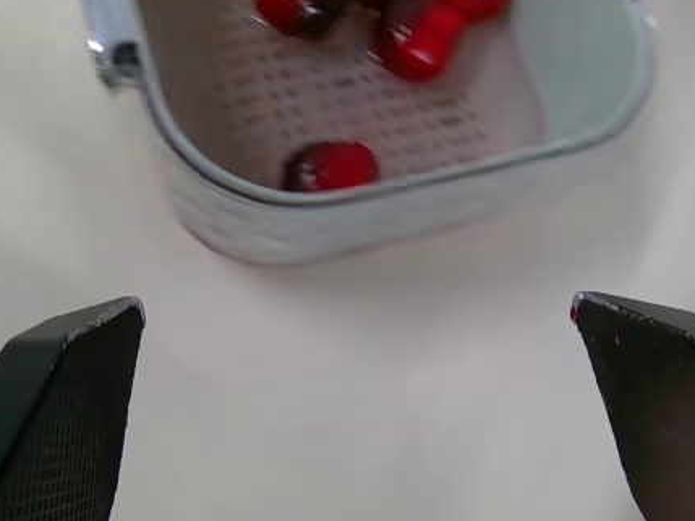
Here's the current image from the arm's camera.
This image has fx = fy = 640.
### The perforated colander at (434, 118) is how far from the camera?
227 mm

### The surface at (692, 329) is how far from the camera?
76 mm

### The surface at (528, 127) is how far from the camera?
223 mm

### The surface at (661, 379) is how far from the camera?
80 mm

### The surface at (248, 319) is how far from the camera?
213 mm

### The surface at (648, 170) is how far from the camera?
252 mm

